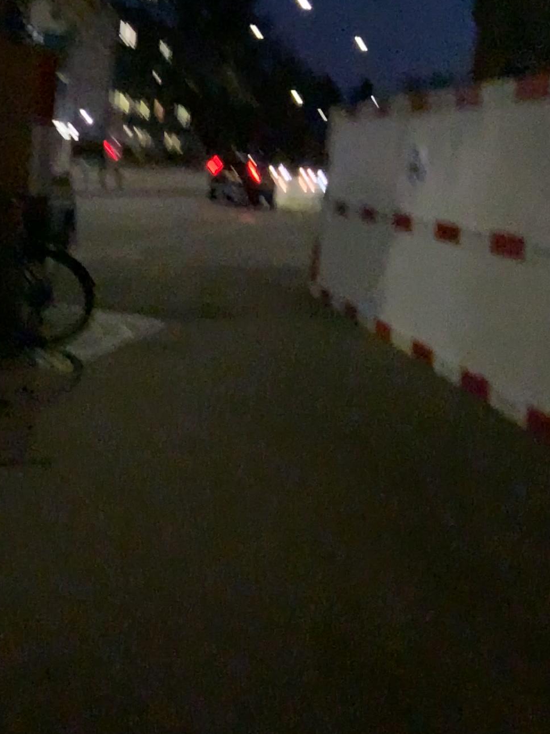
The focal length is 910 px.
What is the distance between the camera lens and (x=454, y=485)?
4.34m

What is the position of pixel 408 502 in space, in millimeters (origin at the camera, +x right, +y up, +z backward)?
(593, -599, -4043)

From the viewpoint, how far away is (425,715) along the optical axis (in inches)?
96.1

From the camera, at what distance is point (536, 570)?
3.44 meters

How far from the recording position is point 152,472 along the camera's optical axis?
4.07 meters

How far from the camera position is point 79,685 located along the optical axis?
2432 millimetres

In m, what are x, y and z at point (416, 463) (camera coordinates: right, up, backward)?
(0.72, -0.49, -4.60)

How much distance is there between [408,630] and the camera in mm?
2890

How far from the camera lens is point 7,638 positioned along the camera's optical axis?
8.63 feet

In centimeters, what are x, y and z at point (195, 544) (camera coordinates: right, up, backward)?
(-29, -65, -337)

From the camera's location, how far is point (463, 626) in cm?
296

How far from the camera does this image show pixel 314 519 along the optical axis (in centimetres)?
373
